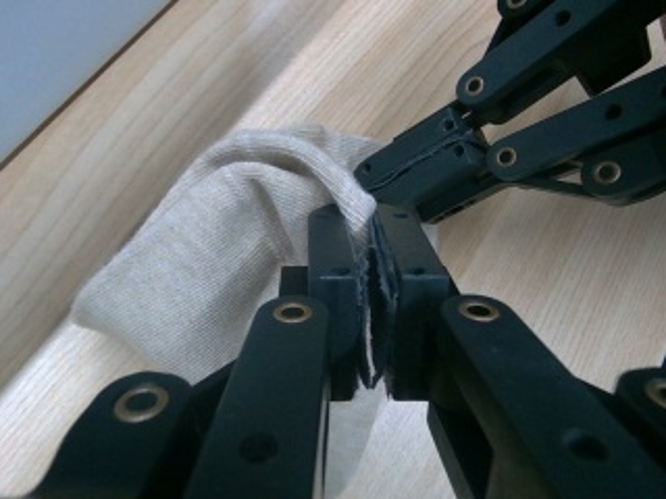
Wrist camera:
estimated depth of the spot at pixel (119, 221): 5 inches
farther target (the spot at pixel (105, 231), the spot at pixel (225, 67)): the spot at pixel (225, 67)
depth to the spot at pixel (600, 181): 4 inches
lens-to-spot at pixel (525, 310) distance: 6 inches
